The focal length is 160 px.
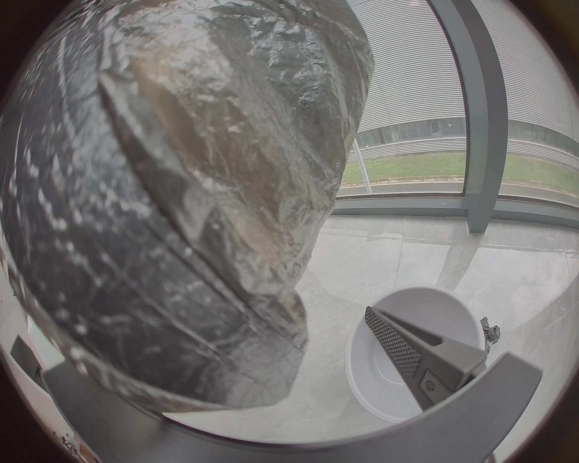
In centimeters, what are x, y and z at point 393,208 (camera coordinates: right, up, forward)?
(45.3, 10.0, 59.1)

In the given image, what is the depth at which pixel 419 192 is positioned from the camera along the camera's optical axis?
537mm

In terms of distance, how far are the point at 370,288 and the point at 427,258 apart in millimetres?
228

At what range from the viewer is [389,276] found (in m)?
0.464

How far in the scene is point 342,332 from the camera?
0.428 meters

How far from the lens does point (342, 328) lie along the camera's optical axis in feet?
1.434

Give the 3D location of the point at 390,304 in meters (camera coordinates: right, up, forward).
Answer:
(0.194, -0.139, 0.247)

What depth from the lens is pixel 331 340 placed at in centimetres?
42.4

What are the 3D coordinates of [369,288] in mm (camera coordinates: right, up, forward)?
(276, -192, 476)

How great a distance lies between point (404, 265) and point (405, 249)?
6.9 cm

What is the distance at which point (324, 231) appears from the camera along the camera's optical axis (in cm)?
78.4

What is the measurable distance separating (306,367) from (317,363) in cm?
3.9

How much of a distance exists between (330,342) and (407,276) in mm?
331

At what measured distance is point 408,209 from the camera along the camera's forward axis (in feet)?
1.796

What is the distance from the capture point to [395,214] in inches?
23.79

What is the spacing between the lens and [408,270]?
43.8cm
